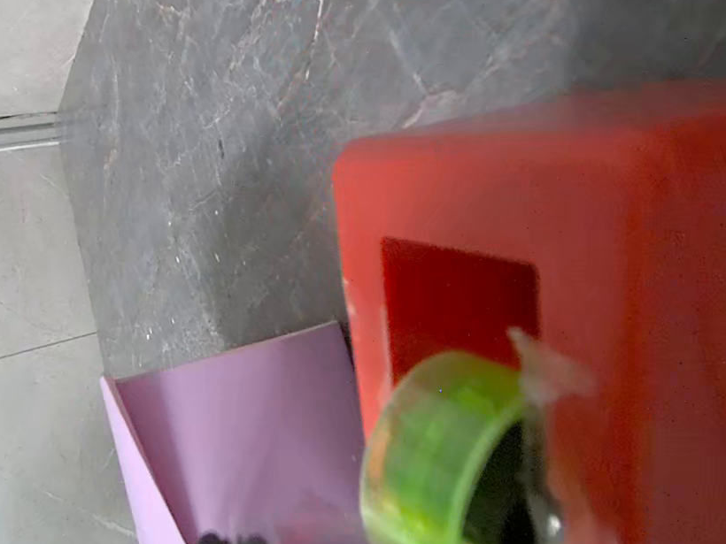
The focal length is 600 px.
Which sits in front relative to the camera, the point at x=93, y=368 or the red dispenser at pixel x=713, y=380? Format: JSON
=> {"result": "red dispenser at pixel x=713, y=380"}
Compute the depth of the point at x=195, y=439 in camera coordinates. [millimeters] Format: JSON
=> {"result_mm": 202}
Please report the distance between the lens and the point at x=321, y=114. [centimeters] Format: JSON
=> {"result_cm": 22.9}
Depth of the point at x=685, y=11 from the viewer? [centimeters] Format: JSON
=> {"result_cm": 12.7}
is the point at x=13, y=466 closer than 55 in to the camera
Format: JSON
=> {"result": true}
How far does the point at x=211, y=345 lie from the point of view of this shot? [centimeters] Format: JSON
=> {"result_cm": 37.9}
